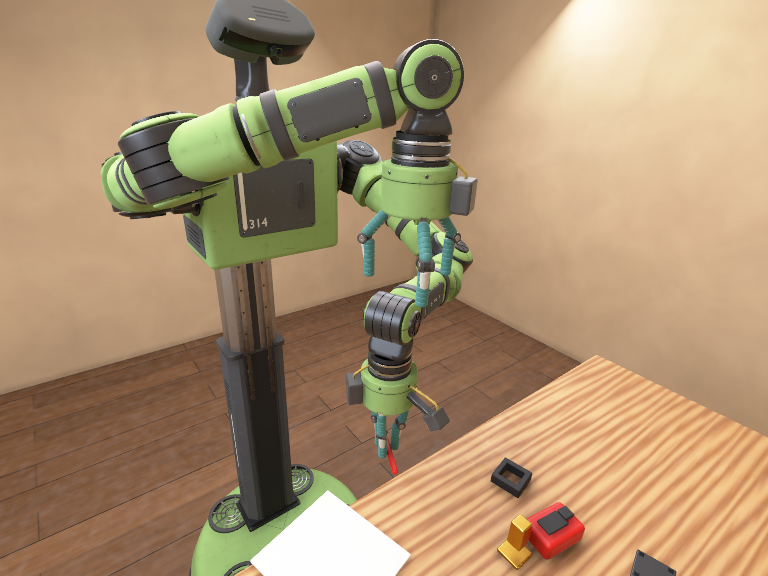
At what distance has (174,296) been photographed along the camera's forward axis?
101.08 inches

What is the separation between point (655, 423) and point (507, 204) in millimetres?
2009

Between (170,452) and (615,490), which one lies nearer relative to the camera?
(615,490)

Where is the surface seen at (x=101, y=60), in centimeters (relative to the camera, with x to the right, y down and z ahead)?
(-131.1, -105.5, 197.9)

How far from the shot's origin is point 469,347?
278.4 centimetres

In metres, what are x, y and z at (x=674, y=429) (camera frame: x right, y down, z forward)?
(0.702, 0.342, 1.030)

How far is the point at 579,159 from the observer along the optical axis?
7.842 feet

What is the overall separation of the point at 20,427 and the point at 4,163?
1.215 m

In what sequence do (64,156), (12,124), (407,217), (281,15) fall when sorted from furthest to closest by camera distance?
(64,156) > (12,124) > (281,15) > (407,217)

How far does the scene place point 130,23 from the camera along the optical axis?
1.995 m

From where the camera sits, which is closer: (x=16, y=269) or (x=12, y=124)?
(x=12, y=124)

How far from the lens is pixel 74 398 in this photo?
7.218 feet

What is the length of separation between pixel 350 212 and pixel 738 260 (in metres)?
2.245

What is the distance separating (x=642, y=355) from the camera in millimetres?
2359

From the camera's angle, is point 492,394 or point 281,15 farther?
point 492,394

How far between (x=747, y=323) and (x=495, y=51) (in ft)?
6.647

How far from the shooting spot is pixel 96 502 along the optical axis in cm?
166.3

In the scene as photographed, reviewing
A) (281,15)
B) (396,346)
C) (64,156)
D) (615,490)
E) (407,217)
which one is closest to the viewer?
(407,217)

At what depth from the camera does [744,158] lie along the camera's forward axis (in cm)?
182.5

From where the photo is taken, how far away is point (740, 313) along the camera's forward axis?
1960 millimetres

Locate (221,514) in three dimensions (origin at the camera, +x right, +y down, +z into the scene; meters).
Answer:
(-0.524, 0.731, 1.376)

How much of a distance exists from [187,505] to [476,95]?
280.1 cm

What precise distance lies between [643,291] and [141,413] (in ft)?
8.743
